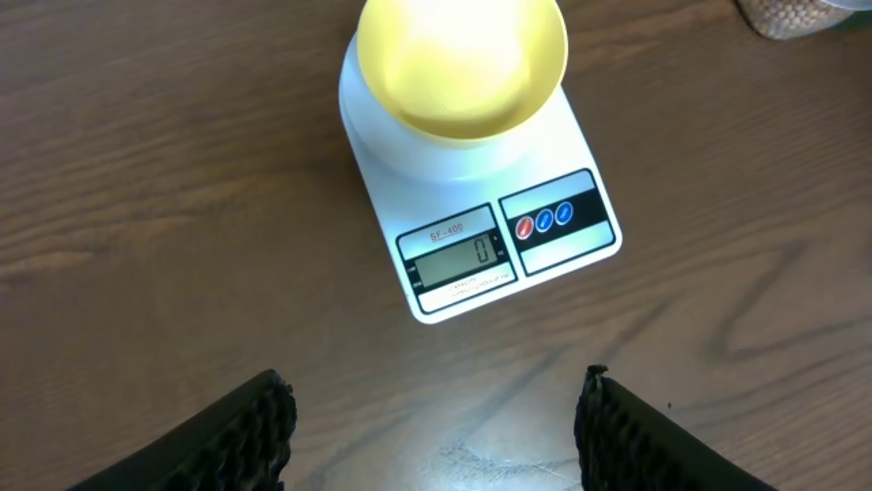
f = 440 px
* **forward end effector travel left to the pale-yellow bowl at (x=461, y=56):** 24.0 centimetres
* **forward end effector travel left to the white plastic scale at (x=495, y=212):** 20.5 centimetres
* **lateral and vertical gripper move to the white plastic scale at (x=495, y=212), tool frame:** right: 3.7 centimetres, then down: 3.8 centimetres
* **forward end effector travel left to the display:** 18.7 centimetres
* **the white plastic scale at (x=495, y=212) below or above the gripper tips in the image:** above
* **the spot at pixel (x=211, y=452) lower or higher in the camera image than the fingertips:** lower
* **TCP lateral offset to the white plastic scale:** right: 3.7 centimetres
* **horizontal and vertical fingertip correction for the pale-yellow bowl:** right: 1.4 centimetres, then up: 5.6 centimetres
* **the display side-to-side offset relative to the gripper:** right: 0.9 centimetres
